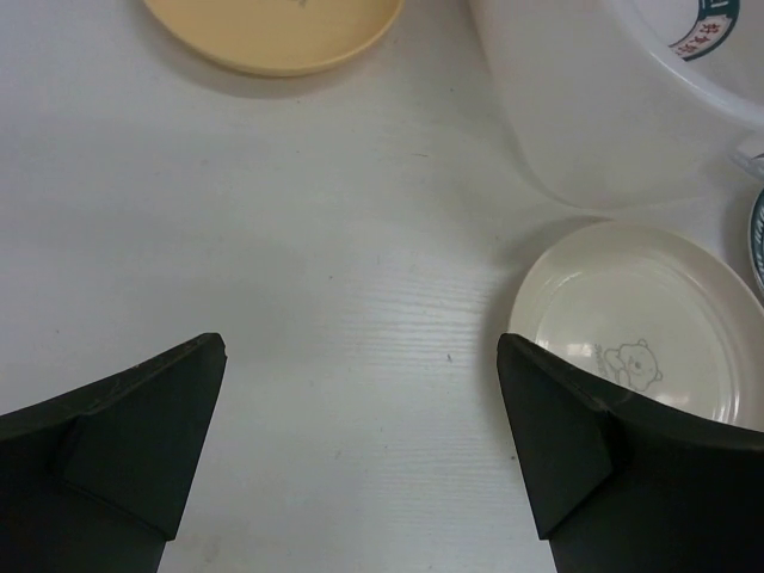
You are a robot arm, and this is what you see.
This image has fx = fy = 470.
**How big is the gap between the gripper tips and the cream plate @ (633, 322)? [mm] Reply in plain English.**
Around 246 mm to the cream plate @ (633, 322).

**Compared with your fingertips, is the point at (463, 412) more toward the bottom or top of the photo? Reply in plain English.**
The point at (463, 412) is nearer the bottom of the photo than the fingertips.

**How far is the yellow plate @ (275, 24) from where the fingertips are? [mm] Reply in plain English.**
Looks like 298 mm.

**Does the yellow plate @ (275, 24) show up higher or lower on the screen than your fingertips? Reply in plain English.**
In the picture, the yellow plate @ (275, 24) appears higher than the fingertips.

